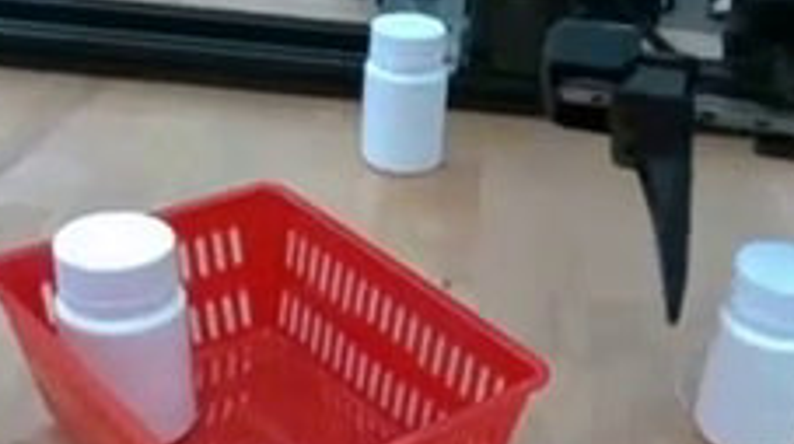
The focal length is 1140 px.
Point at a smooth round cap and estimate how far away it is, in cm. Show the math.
Pixel: (110, 249)
Endpoints: (54, 263), (176, 263)
Apparent size = 176 - 54 = 122 px
Actual size ~ 3.5 cm
Depth = focal length * actual size / apparent size = 1140 * 3.5 / 122 = 32.7 cm
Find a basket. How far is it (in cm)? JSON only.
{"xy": [369, 389], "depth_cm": 40.3}
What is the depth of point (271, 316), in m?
0.429
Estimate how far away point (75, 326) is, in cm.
34.4
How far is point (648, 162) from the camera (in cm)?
39.4
